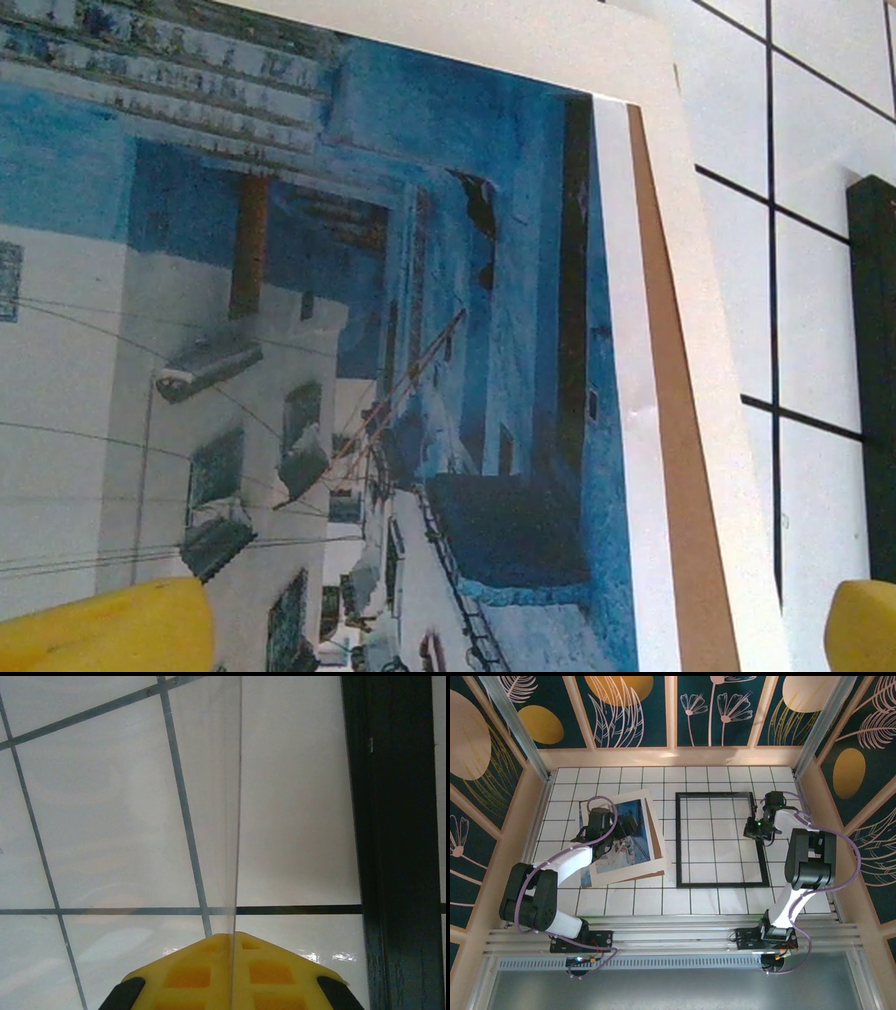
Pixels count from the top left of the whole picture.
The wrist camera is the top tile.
Is the brown backing board at (675, 406) found on the right side of the jaws from the camera's view?
[A] Yes
[B] No
Answer:
[A] Yes
The brown backing board at (675, 406): how far in front of the fingers, along the direction the hand points?
[A] 4.7 cm
[B] 23.3 cm
[C] 13.6 cm
[D] 8.0 cm
Answer:
[C] 13.6 cm
